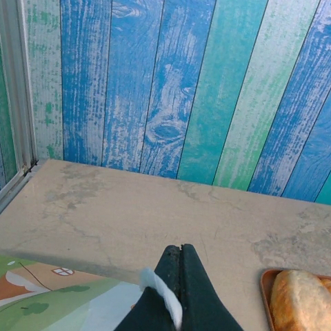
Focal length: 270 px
depth from camera for the surface at (167, 201) Answer: The camera's distance to the surface at (167, 201) comes out to 58.9cm.
What's the camera's distance to the surface at (204, 86)? Answer: From the look of it, the surface at (204, 86) is 57.4cm from the camera.
What depth does the camera see the surface at (70, 130) at? Answer: The surface at (70, 130) appears at a camera distance of 63.9cm.
